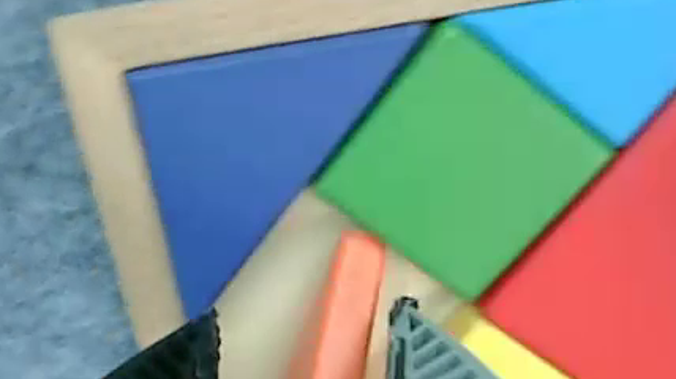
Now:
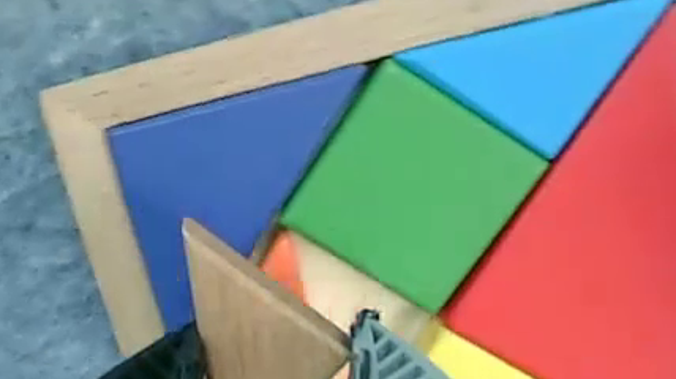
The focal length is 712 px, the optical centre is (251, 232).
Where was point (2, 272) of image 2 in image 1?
[0, 214]
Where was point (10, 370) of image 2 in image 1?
[0, 319]
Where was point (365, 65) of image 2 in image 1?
[423, 25]
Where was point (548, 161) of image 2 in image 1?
[615, 150]
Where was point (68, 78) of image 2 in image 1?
[81, 7]
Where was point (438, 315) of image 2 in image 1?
[474, 303]
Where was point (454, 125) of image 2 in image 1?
[515, 100]
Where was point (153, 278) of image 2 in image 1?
[164, 240]
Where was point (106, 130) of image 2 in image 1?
[125, 71]
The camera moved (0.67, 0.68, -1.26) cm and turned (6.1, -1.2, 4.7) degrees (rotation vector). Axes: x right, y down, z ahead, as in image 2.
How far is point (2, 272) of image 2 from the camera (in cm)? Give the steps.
Same point in image 1: (0, 214)
Lens distortion: small
With the camera's turn undone = (0, 214) rotated by (-6.1, 1.2, -4.7) degrees = (18, 310)
Shift in y = 310 - 272 = 38 px
Pixels from centre = 310 - 232 = 78 px
Depth = (focal length × move down - pixels from centre × move ahead) / shift = (712 × 0.68 - 78 × (-1.26)) / 38 = (484.16 - (-98.28)) / 38 = 582.44 / 38 = 15.3 cm
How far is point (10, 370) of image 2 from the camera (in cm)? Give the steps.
Same point in image 1: (0, 319)
Lens distortion: small
With the camera's turn undone = (0, 319) rotated by (-6.1, 1.2, -4.7) degrees = (23, 416)
Shift in y = 416 - 370 = 46 px
Pixels from centre = 416 - 232 = 184 px
Depth = (focal length × move down - pixels from centre × move ahead) / shift = (712 × 0.68 - 184 × (-1.26)) / 46 = (484.16 - (-231.84)) / 46 = 716 / 46 = 15.6 cm
